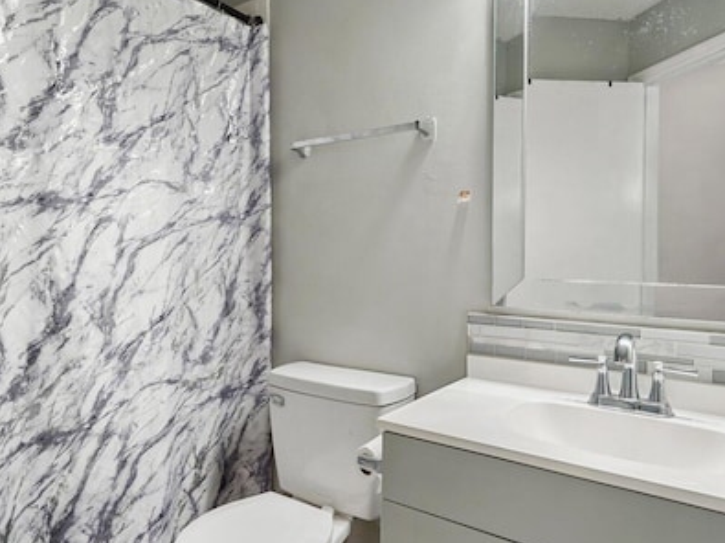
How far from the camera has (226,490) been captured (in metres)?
1.97

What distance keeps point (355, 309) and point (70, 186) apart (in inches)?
36.7

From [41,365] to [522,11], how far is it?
1572mm

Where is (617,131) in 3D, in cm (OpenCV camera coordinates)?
(62, -35, 141)

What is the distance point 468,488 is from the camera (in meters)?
1.09

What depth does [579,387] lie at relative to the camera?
144cm

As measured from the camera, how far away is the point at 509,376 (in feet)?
5.02

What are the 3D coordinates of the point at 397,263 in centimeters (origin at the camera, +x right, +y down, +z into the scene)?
(10, -3, 174)

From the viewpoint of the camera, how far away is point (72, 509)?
1455mm

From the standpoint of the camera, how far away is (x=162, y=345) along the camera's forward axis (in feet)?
5.53

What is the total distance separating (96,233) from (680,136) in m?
1.49

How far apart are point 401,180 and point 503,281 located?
0.44 m

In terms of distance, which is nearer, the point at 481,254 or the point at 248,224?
the point at 481,254

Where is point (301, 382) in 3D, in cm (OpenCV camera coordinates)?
(-19, 34, 173)

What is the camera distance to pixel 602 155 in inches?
56.3

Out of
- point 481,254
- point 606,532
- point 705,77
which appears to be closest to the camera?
point 606,532

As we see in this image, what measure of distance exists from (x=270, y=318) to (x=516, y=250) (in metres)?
0.96

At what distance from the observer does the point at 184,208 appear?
1.74m

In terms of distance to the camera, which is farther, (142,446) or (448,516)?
(142,446)

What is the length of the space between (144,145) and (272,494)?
1.13 meters

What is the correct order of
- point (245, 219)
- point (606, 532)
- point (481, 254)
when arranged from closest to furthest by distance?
point (606, 532), point (481, 254), point (245, 219)

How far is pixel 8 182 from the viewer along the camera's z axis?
4.20 feet

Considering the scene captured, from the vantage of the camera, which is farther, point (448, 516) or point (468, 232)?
point (468, 232)
